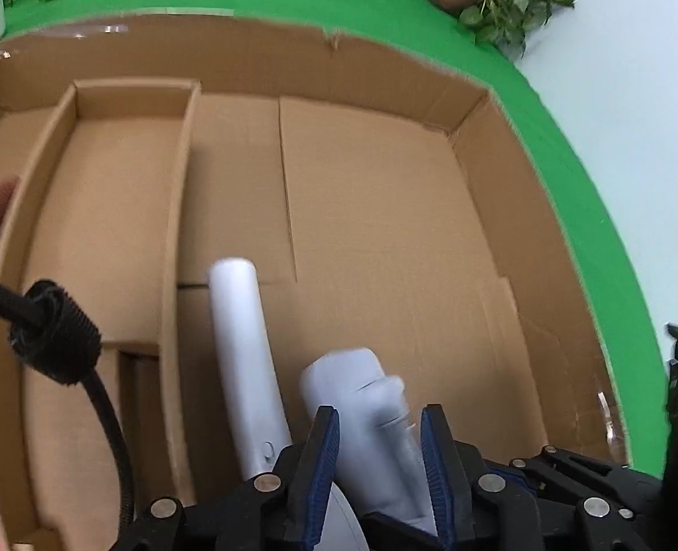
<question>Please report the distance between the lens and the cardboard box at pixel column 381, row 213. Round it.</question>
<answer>~24 cm</answer>
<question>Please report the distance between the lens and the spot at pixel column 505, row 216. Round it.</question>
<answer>~26 cm</answer>
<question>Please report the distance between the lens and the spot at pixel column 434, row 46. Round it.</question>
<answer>~49 cm</answer>
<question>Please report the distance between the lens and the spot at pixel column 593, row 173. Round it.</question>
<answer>~53 cm</answer>
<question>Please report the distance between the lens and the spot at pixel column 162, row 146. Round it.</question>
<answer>~15 cm</answer>
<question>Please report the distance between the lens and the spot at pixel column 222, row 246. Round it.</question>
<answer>~19 cm</answer>
